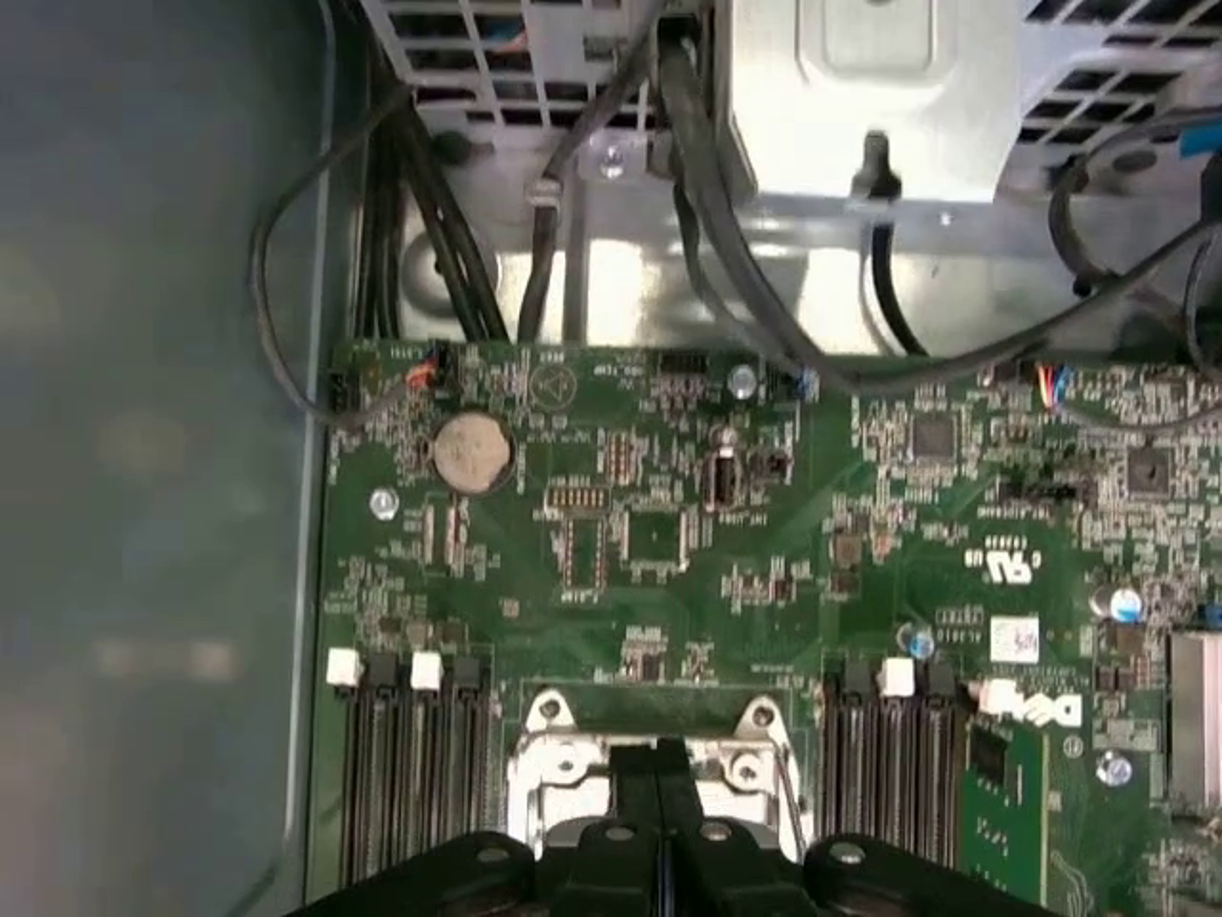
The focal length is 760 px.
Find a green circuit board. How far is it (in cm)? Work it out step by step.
Location: (669, 535)
Endpoints: (319, 618), (1164, 639)
Size in pixels = sqrt((1164 - 319)**2 + (639 - 618)**2) = 845 px
Actual size ~ 22.4 cm
Distance = focal length * actual size / size in pixels = 760 * 22.4 / 845 = 20.1 cm
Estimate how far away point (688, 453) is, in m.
0.202
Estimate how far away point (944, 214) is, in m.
0.130
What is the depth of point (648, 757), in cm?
14.4
